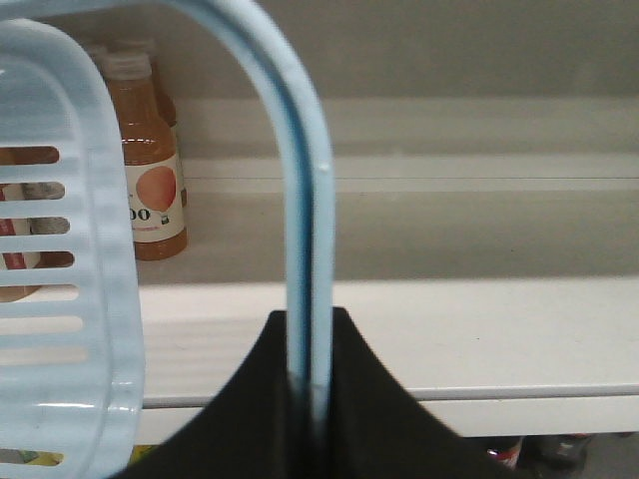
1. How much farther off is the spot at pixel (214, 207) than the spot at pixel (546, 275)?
The distance from the camera to the spot at pixel (214, 207) exceeds that to the spot at pixel (546, 275) by 0.121 metres.
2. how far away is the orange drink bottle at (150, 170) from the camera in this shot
The orange drink bottle at (150, 170) sits 0.466 metres from the camera.
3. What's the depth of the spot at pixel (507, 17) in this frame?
The range from the camera to the spot at pixel (507, 17) is 0.562 metres.
